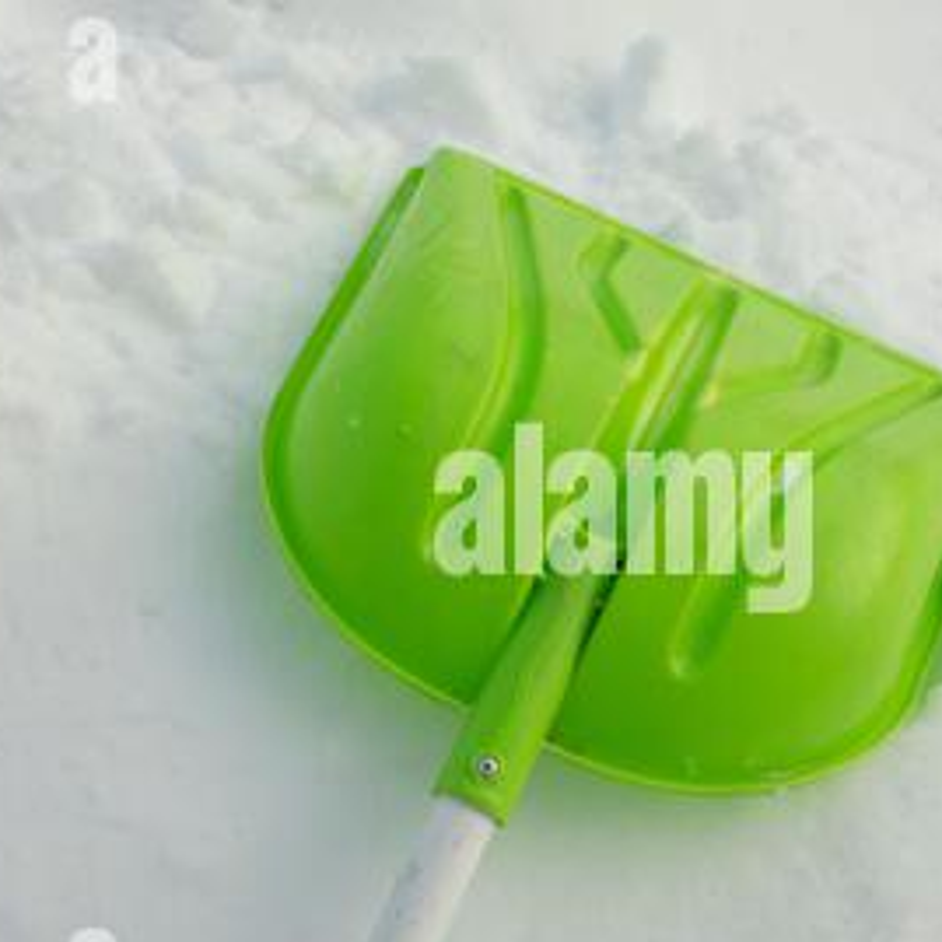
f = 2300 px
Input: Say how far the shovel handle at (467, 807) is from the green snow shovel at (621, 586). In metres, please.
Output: Looks like 0.169 metres.
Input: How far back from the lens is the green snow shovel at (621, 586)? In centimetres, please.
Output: Roughly 141.1 centimetres from the viewpoint.
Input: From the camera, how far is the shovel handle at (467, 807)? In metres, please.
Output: About 1.349 metres from the camera.
